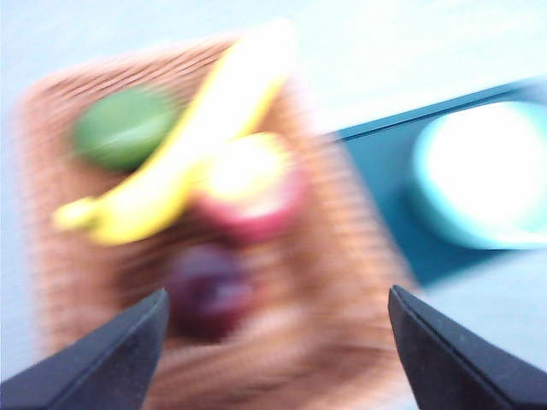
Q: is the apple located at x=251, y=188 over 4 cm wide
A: yes
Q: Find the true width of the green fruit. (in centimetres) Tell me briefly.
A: Maybe 6.9 cm.
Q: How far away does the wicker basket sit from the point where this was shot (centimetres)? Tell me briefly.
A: About 26.6 cm from the camera.
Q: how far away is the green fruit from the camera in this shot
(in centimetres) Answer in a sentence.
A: The depth is 27.4 cm.
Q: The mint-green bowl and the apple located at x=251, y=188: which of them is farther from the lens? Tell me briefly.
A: Farther: the mint-green bowl
